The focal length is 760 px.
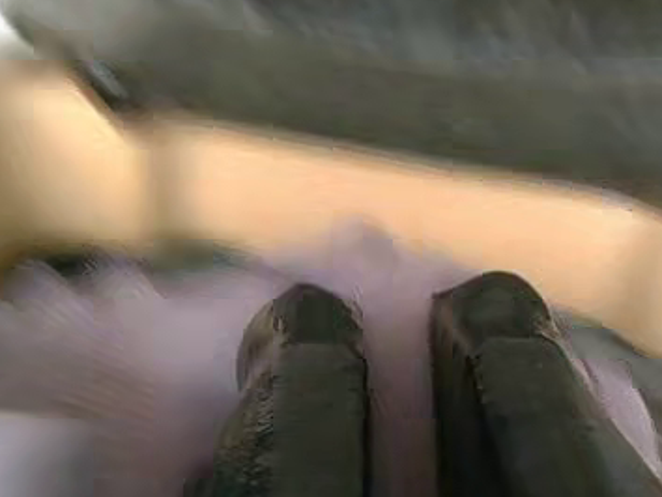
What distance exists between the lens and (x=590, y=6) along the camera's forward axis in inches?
12.08

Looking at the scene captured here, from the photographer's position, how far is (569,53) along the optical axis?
314 millimetres

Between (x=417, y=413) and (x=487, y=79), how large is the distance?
0.866ft

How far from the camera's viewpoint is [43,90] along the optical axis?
1.171 feet

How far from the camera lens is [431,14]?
0.323 m

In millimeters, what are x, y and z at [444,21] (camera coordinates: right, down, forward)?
(48, -96, 322)

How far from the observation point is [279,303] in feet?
0.308

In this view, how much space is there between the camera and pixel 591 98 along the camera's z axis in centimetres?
31.6

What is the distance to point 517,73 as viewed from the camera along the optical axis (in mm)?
320

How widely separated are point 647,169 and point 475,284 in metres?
0.256

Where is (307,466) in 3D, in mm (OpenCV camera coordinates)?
(-2, 17, 60)

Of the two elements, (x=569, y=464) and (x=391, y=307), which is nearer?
(x=569, y=464)

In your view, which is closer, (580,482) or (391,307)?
(580,482)

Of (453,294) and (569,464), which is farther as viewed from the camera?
(453,294)

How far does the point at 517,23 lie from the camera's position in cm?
31.5

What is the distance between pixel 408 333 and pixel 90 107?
31.2 centimetres

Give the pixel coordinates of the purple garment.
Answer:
[17, 383]

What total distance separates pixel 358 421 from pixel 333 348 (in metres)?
0.013
